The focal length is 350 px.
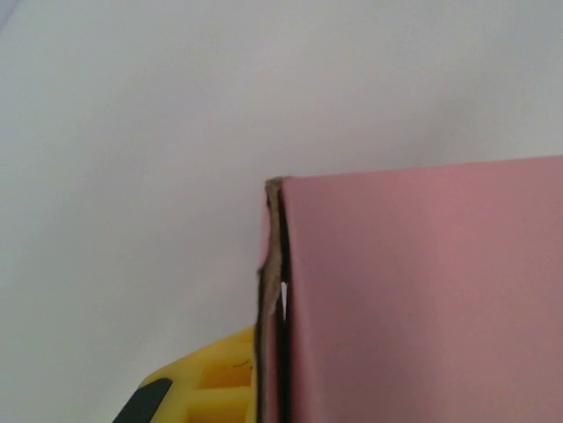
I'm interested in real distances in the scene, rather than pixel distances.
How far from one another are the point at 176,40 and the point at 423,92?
0.675ft

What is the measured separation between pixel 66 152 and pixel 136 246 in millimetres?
117

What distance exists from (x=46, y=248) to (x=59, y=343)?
0.274 feet

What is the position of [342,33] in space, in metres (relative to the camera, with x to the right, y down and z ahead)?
(0.047, -0.132, 0.253)

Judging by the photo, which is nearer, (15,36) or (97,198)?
(97,198)

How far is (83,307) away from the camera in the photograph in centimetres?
28.8

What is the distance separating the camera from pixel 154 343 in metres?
0.266

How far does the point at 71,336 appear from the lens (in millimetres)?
288

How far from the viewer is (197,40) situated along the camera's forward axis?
287mm

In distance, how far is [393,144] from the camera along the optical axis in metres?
0.235

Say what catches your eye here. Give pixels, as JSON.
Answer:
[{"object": "pink card", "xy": [422, 300]}]

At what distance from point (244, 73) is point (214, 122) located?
0.045 metres

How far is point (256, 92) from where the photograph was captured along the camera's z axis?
0.875ft

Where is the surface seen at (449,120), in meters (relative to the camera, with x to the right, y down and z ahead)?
(0.113, -0.060, 0.227)

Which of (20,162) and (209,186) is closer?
(209,186)

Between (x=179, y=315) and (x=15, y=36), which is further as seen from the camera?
(x=15, y=36)

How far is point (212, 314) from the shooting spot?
0.256 m

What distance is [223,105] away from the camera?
27.3cm
